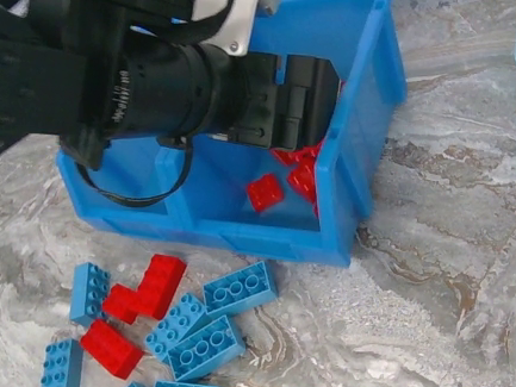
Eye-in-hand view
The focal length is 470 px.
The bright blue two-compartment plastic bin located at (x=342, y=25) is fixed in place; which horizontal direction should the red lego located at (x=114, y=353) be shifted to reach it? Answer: Right.
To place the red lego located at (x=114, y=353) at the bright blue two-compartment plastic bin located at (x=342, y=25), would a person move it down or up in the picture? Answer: Up.
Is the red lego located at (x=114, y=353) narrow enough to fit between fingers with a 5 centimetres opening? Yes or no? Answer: Yes.
